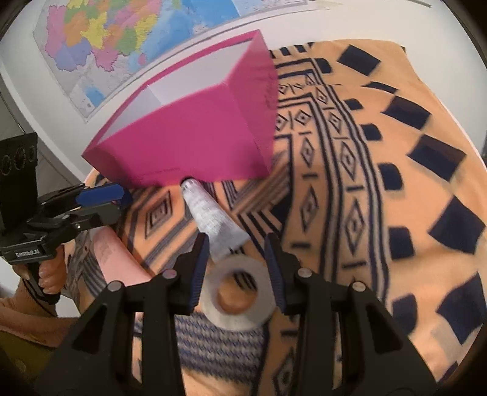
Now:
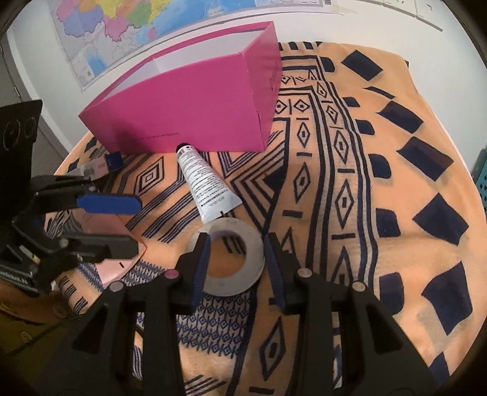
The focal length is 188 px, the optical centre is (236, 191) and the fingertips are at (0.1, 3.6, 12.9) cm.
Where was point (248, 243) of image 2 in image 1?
[258, 280]
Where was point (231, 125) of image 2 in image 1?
[230, 156]
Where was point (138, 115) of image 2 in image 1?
[136, 154]
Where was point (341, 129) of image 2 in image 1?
[346, 138]
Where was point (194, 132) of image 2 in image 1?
[195, 165]
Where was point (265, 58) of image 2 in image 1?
[257, 70]
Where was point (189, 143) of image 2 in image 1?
[192, 175]
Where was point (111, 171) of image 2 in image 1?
[121, 209]
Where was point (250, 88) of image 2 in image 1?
[242, 117]
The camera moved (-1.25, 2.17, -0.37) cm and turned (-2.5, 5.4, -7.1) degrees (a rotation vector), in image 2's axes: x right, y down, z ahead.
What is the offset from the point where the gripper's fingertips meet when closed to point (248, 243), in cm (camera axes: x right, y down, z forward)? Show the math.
In image 1: (258, 280)
Lens distortion: too large to triangulate
Estimated depth ≈ 12.8 cm
Right of the camera = (x - centre x) × depth / focal length = (248 - 236) × 12.8 / 188 = 0.8 cm
Down from the camera = (y - centre y) × depth / focal length = (243 - 191) × 12.8 / 188 = 3.5 cm
Offset = (right, down, depth) - fingertips = (0.8, 3.5, 12.8) - (0.1, 3.6, 12.9) = (0.7, -0.1, -0.1) cm
Between the fingers? yes
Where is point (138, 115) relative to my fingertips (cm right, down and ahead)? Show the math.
In image 1: (136, 154)
Lens distortion: too large to triangulate
Estimated depth ≈ 18.6 cm
Right of the camera ≈ -11.5 cm
Down from the camera ≈ -8.9 cm
Offset = (right, down, depth) - fingertips = (-11.5, -8.9, 18.6) - (0.1, 3.6, 12.9) = (-11.6, -12.5, 5.7) cm
Between the fingers? no
